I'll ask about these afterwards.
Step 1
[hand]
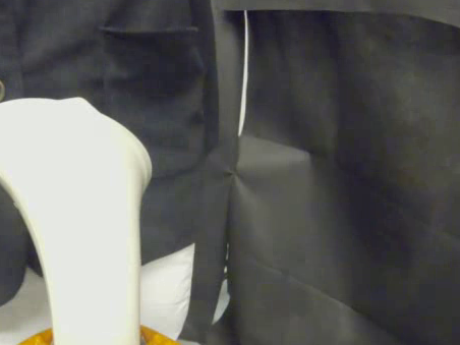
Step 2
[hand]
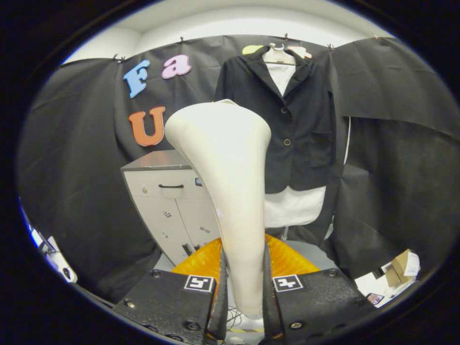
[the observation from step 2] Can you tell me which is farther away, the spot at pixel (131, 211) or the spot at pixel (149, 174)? the spot at pixel (131, 211)
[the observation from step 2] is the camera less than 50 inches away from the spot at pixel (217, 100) yes
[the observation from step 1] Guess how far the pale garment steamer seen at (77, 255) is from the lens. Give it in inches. 4.2 inches
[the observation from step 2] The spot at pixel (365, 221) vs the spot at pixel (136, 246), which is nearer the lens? the spot at pixel (365, 221)
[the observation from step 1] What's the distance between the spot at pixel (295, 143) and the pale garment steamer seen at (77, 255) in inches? 32.1 inches
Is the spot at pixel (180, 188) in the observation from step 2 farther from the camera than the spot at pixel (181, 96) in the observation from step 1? yes
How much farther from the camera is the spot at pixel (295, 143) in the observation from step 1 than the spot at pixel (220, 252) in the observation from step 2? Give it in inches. 30.3 inches
